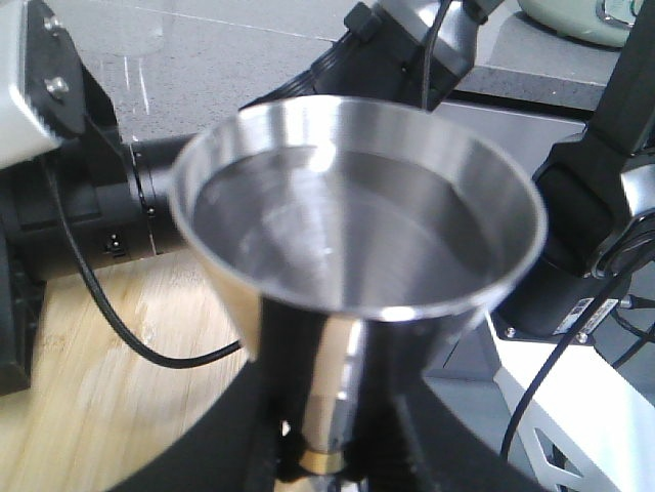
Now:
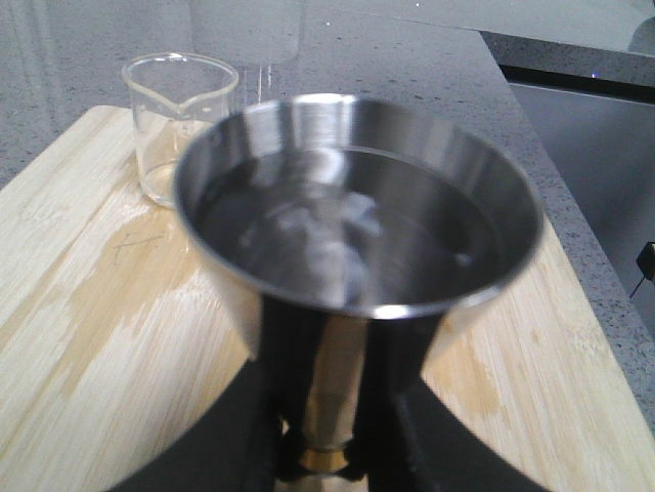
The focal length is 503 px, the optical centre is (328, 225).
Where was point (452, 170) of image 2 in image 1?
moved
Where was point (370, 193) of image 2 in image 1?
moved
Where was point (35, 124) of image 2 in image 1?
out of view
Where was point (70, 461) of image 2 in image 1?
out of view
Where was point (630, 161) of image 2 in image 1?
hidden
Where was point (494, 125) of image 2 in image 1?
hidden
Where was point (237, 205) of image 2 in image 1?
moved
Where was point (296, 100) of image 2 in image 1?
moved
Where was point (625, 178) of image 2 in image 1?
hidden
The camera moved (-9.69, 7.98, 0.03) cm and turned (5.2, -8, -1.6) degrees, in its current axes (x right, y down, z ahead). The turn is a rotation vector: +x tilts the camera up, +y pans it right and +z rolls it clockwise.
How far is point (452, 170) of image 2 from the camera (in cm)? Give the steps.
In image 1: it moved, so can't triangulate
Depth by eye ≈ 9.9 cm
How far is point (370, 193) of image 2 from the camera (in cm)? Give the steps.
In image 1: it moved, so can't triangulate
Depth by eye ≈ 10.6 cm
